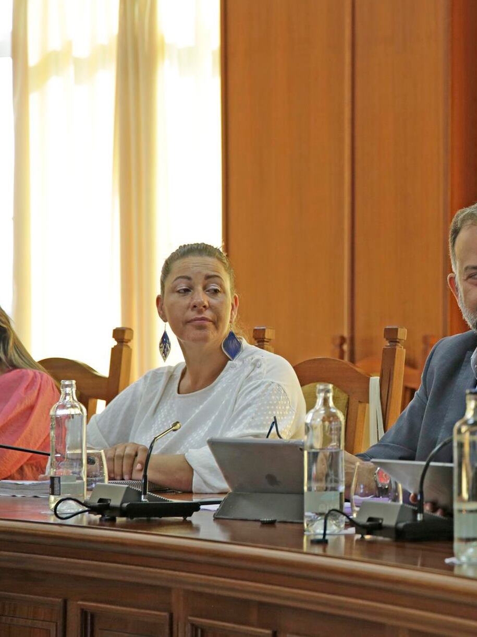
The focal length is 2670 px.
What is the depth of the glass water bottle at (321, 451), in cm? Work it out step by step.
Opposite edges: (323, 383), (323, 537)
Physical size across the view ≈ 24.2 cm
Size in the image = 537 - 383 = 154 px
Distance = focal length × physical size / size in the image = 2670 × 24.2 / 154 = 419.6 cm
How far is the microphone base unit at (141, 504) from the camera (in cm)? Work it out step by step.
Opposite edges: (85, 504), (202, 504)
Physical size across the view ≈ 19.3 cm
Size in the image = 202 - 85 = 117 px
Distance = focal length × physical size / size in the image = 2670 × 19.3 / 117 = 440.4 cm
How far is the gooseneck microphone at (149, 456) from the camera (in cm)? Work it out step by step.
Opposite edges: (177, 421), (141, 501)
Physical size across the view ≈ 15.1 cm
Size in the image = √((177 - 141)² + (501 - 421)²) = 88 px
Distance = focal length × physical size / size in the image = 2670 × 15.1 / 88 = 458.1 cm
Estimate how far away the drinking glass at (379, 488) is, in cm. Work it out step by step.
Opposite edges: (356, 463), (356, 515)
Physical size across the view ≈ 8.6 cm
Size in the image = 515 - 463 = 52 px
Distance = focal length × physical size / size in the image = 2670 × 8.6 / 52 = 441.6 cm
